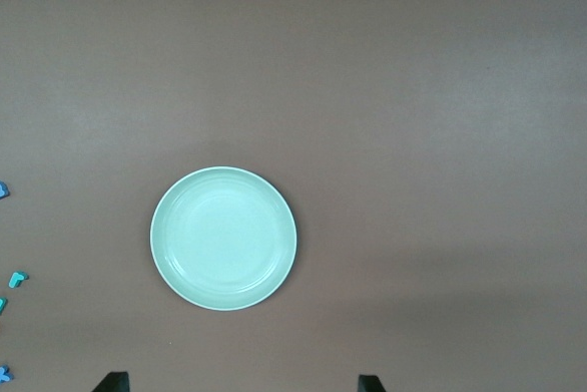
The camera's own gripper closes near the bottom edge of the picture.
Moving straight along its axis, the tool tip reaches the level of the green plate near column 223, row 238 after 0.388 meters.
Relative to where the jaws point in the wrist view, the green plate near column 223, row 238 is 0.021 meters up.
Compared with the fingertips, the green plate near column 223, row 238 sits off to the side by 0.055 meters left.
